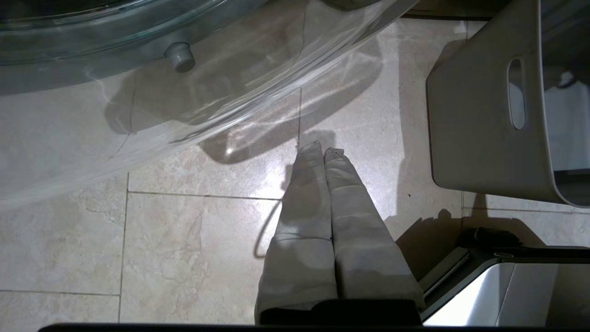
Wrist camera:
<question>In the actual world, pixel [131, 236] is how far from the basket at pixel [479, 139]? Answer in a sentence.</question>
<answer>The 3D distance between pixel [131, 236] and the basket at pixel [479, 139] comes to 25.8 inches.</answer>
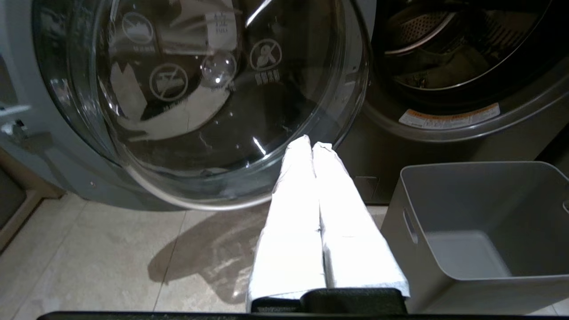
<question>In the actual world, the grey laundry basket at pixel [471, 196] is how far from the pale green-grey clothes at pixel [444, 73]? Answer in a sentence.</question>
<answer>The 3D distance between the grey laundry basket at pixel [471, 196] and the pale green-grey clothes at pixel [444, 73] comes to 13.2 inches.</answer>
